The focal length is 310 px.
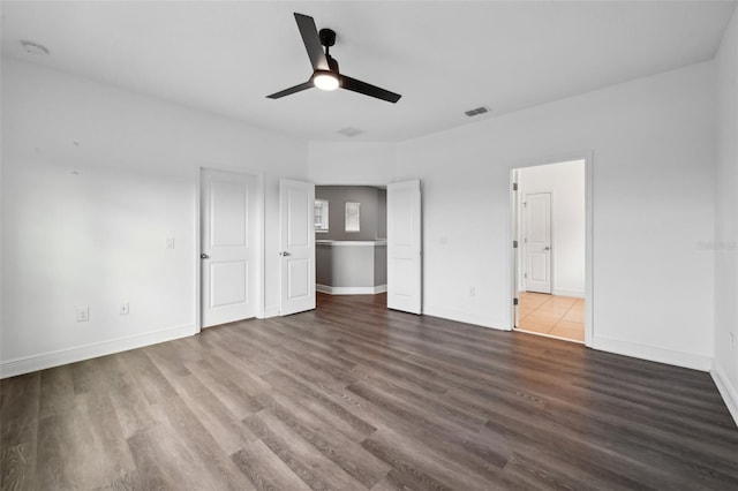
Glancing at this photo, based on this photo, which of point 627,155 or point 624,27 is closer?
point 624,27

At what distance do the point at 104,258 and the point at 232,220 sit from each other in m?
1.43

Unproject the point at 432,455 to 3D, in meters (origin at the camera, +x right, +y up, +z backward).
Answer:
(0.35, -1.16, -1.68)

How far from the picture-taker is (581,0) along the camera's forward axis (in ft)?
6.62

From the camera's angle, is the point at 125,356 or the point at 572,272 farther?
the point at 572,272

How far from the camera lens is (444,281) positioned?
451 centimetres

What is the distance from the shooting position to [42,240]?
9.17ft

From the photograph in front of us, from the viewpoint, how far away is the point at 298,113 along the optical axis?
3895mm

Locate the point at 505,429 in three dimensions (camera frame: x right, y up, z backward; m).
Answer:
(0.85, -1.14, -1.90)

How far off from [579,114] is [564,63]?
0.82 m

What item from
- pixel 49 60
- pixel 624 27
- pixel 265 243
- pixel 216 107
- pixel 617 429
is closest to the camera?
pixel 617 429

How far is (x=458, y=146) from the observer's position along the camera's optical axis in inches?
171

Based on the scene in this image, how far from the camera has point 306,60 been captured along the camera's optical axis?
8.97 feet

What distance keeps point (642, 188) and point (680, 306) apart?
1146 millimetres

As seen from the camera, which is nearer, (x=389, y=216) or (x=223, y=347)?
(x=223, y=347)

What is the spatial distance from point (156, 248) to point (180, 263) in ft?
1.01

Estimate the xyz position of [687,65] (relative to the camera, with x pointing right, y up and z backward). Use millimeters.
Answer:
(2879, 1629, -2764)

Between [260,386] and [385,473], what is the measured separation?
1306mm

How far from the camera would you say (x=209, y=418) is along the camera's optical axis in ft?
6.63

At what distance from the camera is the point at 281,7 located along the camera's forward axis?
2.08 meters

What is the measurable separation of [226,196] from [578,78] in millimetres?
4244

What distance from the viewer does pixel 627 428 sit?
1.90 meters

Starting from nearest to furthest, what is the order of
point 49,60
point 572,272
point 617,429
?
point 617,429 < point 49,60 < point 572,272
